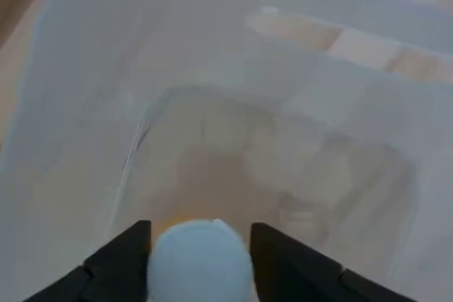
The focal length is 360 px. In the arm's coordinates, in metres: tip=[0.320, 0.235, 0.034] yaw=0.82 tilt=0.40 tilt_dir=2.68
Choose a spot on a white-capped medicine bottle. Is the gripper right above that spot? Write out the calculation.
White-capped medicine bottle: pixel (200, 274)
Where the gripper would land: (208, 242)
Offset right in the picture: about -0.002 m
Offset up in the picture: about -0.006 m
Picture right, in the arm's axes = (cos(yaw), sin(yaw)) = (cos(0.82), sin(0.82)) = (0.682, 0.731)
Picture up, in the arm's axes = (-sin(yaw), cos(yaw)) = (-0.731, 0.682)
Move = offset right * picture right + offset up * picture up = -0.002 * (0.682, 0.731) + (-0.006) * (-0.731, 0.682) = (0.003, -0.006) m
Target = tip + move = (0.320, 0.235) + (0.003, -0.006) = (0.323, 0.229) m
Distance to move = sqrt(0.003^2 + (-0.006)^2) = 0.007 m
Lined up (within 0.02 m)? 0.007 < 0.02, so yes
